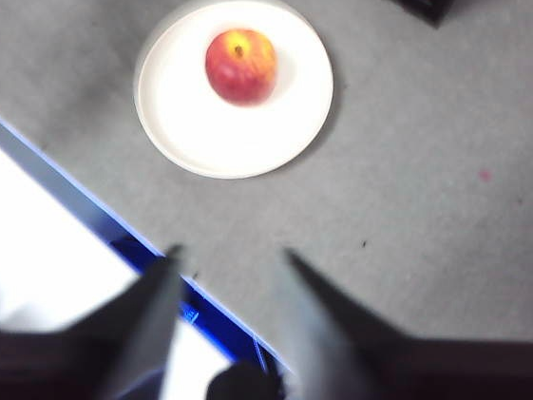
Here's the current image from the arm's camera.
When packing a bag, which of the plate at pixel (x=219, y=139) or the apple at pixel (x=240, y=55) is the less bulky item to fit in?

The apple.

Which is less likely to get stuck when fed through a small hole, the apple at pixel (x=240, y=55) or the plate at pixel (x=219, y=139)?

The apple.

